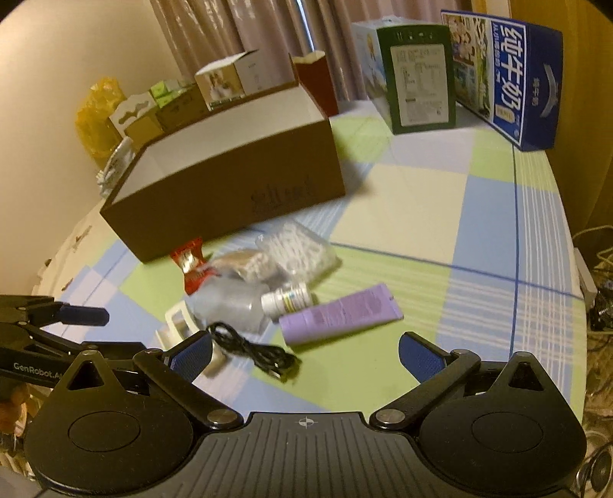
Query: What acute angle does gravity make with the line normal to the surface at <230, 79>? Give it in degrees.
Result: 89 deg
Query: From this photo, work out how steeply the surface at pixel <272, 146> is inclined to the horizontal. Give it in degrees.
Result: 89 deg
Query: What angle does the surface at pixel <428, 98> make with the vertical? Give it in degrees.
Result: 0 deg
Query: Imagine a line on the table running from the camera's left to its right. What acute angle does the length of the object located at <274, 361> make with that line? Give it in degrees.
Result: 29 deg
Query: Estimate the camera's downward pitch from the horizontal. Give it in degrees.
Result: 45 deg
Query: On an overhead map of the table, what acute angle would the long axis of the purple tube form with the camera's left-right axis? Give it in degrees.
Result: 15 deg
